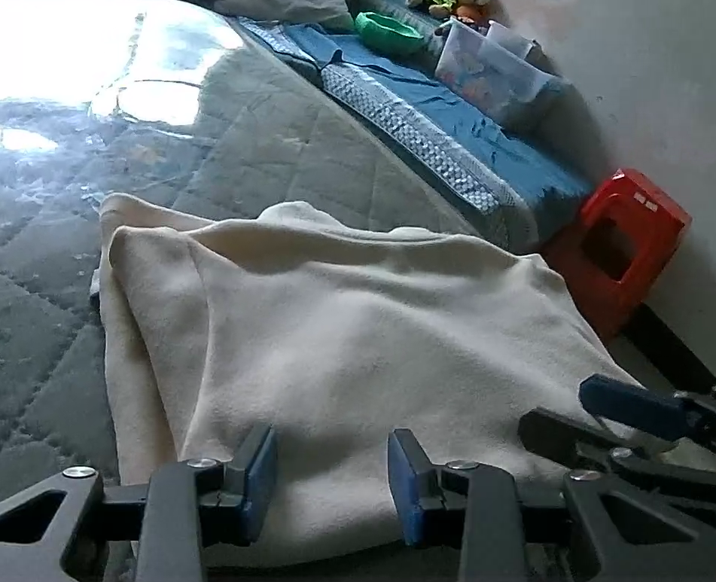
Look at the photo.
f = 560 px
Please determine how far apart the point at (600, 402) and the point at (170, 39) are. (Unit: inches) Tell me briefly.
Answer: About 18.3 inches, straight-line.
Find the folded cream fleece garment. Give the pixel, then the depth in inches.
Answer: (330, 318), 8.8 inches
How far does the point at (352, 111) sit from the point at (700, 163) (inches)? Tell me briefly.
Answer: About 46.7 inches, straight-line.
